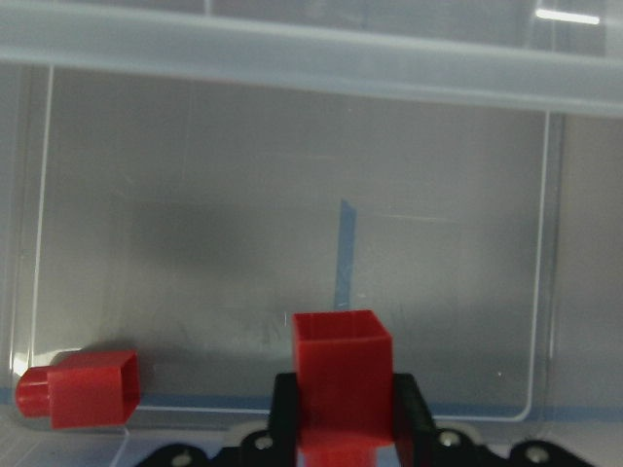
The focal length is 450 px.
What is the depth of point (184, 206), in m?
0.270
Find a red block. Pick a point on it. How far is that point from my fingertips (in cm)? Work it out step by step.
Where the fingertips would meet: pixel (348, 397), depth ≈ 16.0 cm
Red block: pixel (91, 389), depth ≈ 23.3 cm
Forward = object depth - fingertip depth = 23.3 - 16.0 = 7.3 cm
Right of the fingertips ≈ -12.8 cm
Down from the fingertips ≈ 2.3 cm
Straight-line distance = √(forward² + right² + down²) = √(7.3² + (-12.8)² + 2.3²) = 14.9 cm
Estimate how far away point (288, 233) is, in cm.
27.6
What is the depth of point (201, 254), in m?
0.271
